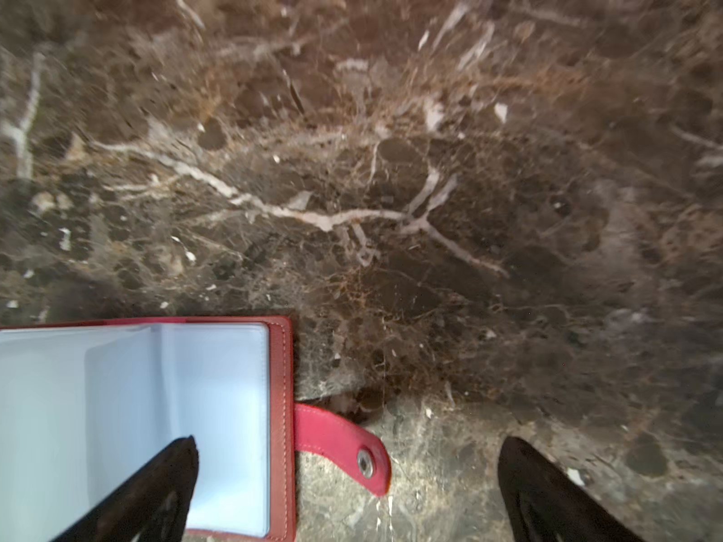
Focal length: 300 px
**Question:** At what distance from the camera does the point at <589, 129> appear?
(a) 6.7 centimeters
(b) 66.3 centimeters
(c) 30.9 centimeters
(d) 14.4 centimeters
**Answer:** d

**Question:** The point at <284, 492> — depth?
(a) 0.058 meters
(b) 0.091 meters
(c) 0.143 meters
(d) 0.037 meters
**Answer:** c

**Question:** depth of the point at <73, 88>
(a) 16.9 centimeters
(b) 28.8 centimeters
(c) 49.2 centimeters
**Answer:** a

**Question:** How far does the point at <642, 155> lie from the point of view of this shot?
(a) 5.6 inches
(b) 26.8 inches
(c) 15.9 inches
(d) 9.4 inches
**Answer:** a

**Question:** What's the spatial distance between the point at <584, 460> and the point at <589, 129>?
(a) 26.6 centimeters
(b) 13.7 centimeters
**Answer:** b

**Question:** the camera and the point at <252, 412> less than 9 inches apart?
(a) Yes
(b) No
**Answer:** a

